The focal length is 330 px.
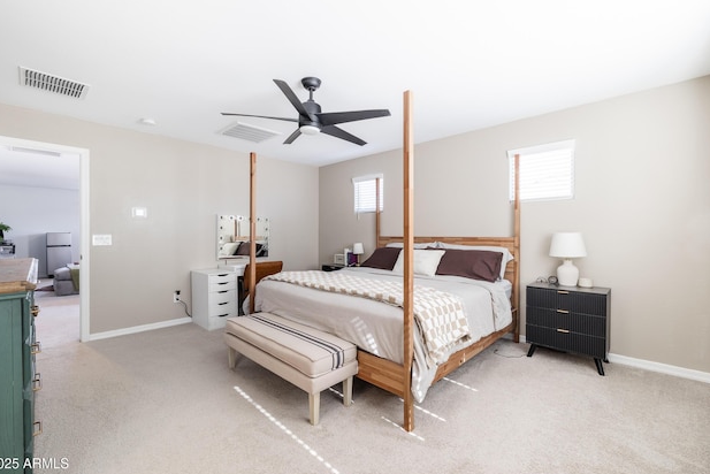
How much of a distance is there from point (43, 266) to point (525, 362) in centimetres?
1070

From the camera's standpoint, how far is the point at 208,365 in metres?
3.00

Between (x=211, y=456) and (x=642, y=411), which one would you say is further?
(x=642, y=411)

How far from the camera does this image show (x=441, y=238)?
4252 millimetres

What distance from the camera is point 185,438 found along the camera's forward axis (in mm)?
1924

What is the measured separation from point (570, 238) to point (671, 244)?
28.9 inches

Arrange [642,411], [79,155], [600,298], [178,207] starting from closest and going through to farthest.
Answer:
[642,411]
[600,298]
[79,155]
[178,207]

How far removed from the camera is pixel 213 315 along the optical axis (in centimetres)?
416

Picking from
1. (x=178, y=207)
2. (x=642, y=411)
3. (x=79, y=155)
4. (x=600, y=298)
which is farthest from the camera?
(x=178, y=207)

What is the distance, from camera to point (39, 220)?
329 inches

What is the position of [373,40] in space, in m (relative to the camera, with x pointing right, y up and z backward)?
(0.12, 1.30, -2.19)

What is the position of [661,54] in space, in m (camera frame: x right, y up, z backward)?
(2.19, 1.31, -2.36)

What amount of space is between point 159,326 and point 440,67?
14.2ft

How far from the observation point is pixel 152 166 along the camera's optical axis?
416 centimetres

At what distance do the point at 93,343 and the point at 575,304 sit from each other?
16.0 ft

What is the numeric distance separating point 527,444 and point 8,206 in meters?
11.3

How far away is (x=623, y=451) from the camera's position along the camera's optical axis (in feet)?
5.91

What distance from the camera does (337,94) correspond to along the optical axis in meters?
2.97

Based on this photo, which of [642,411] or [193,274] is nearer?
[642,411]

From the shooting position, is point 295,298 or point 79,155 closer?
point 295,298

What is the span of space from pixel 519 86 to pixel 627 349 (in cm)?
255

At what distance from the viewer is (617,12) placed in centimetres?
193

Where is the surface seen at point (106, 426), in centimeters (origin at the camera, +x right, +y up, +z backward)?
(-155, -118, -205)
